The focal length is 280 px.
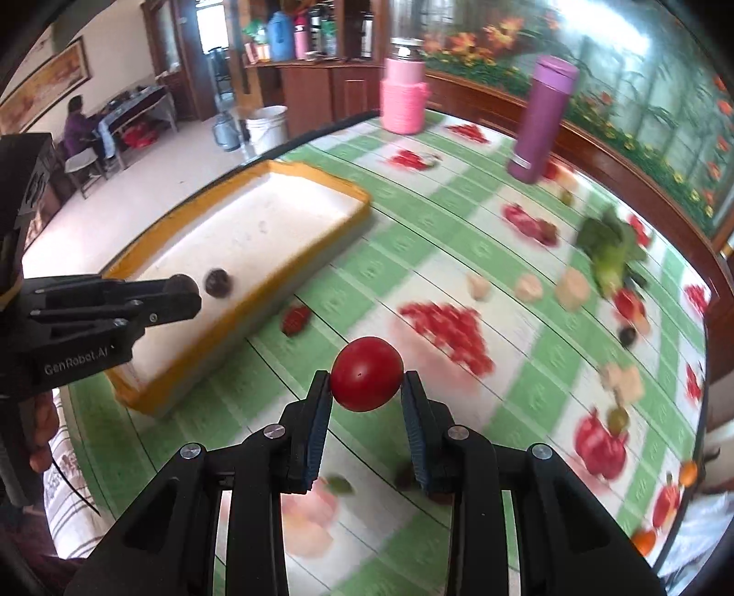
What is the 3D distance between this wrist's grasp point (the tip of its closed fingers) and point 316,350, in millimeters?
103

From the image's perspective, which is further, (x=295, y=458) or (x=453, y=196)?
(x=453, y=196)

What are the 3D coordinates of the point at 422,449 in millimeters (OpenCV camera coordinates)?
(16, 40, 70)

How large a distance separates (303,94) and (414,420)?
67.59 inches

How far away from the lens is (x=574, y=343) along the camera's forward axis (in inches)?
8.82

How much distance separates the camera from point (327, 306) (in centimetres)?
24.5

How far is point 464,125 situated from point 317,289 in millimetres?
479

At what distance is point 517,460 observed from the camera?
6.3cm

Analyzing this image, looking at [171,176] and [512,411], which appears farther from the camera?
[171,176]

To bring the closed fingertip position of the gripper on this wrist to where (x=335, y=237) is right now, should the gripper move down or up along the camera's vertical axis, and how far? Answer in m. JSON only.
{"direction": "up", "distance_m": 0.096}

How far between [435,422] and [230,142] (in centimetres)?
257.6

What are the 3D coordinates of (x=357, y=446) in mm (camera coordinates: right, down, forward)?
(-5, 101, 184)

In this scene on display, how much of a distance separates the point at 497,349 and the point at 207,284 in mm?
269

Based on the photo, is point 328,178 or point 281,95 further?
point 281,95

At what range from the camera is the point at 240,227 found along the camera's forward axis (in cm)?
30.1

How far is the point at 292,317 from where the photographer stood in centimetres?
22.6

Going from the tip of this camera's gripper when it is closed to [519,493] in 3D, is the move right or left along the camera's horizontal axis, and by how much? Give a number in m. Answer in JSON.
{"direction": "right", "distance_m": 0.040}

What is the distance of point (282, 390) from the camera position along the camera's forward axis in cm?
20.5

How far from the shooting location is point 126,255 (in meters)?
0.236

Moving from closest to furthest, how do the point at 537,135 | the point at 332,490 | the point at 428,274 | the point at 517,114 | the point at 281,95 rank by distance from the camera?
the point at 332,490, the point at 428,274, the point at 537,135, the point at 517,114, the point at 281,95

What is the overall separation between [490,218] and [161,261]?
0.409m

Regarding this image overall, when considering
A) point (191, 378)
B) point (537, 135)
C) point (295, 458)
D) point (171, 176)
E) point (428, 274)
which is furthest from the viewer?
point (171, 176)

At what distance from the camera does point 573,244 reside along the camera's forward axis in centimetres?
30.0

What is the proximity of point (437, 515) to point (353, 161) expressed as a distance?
431 millimetres

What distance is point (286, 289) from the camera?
22.6 cm

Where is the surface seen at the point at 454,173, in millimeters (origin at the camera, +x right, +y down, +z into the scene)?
(132, -194, 368)

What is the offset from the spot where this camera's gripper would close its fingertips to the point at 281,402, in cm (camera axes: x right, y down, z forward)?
(-6.5, 3.7, 7.1)
